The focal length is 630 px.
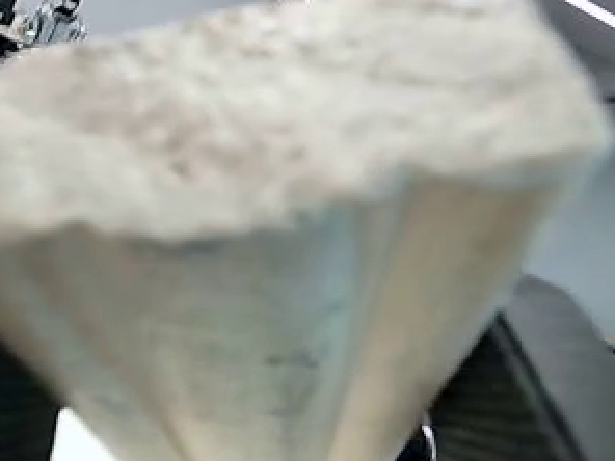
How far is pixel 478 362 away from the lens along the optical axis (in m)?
0.070

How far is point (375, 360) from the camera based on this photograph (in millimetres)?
65

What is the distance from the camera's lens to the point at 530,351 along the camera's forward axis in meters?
0.064

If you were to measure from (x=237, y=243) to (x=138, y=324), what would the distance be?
0.045 feet

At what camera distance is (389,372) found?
66 mm

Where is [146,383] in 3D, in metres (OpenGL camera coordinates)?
(-0.016, -0.015, -0.061)

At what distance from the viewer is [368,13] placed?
0.171 feet

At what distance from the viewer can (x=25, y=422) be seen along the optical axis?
0.227 feet

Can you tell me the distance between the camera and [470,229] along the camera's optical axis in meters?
0.050

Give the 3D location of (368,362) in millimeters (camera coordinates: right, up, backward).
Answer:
(6, -13, -65)

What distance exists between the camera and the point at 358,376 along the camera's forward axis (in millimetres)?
67

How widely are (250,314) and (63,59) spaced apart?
2.7cm

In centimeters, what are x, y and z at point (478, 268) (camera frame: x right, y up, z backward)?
(1.4, -0.3, -5.4)

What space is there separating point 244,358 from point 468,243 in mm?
22

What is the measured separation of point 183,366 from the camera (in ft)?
0.190
